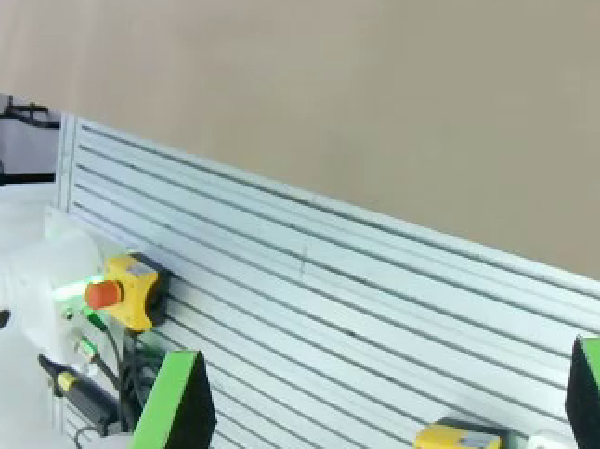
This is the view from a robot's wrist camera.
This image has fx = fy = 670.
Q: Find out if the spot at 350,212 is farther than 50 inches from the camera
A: nope
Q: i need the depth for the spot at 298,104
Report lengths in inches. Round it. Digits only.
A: 21
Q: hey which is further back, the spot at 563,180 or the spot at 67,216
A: spot at 67,216
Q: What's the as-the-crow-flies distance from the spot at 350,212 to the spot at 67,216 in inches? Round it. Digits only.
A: 22
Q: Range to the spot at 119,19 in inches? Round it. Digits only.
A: 27
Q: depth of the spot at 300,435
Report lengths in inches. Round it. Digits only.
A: 30
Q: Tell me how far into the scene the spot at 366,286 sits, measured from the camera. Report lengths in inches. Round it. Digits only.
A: 27
